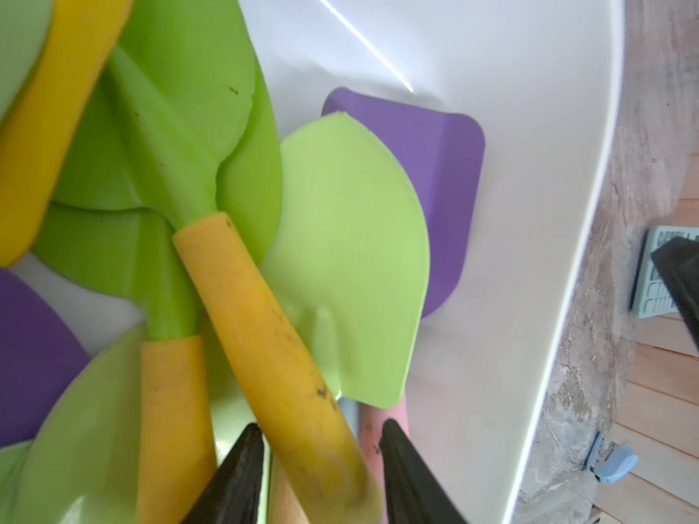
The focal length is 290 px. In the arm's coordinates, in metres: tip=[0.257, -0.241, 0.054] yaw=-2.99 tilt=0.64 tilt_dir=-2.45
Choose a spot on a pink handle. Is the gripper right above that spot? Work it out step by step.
Pink handle: at (371, 415)
Going straight down, the gripper lands at: (322, 434)
Gap right in the picture: about 0.026 m
Gap up in the picture: about -0.007 m, ignoring height (the point only appears above the landing spot because of the viewpoint)
Picture right, in the arm's axes = (cos(yaw), sin(yaw)) = (cos(-2.99), sin(-2.99)) = (-0.989, -0.151)
Picture up, in the arm's axes = (-sin(yaw), cos(yaw)) = (0.151, -0.989)
Move = gap right * picture right + gap up * picture up = 0.026 * (-0.989, -0.151) + (-0.007) * (0.151, -0.989) = (-0.027, 0.003) m
New position = tip + move = (0.257, -0.241) + (-0.027, 0.003) = (0.230, -0.238) m
Length of the move = sqrt((-0.027)^2 + 0.003^2) = 0.027 m
Lined up (within 0.02 m)? 0.027 >= 0.02, so no
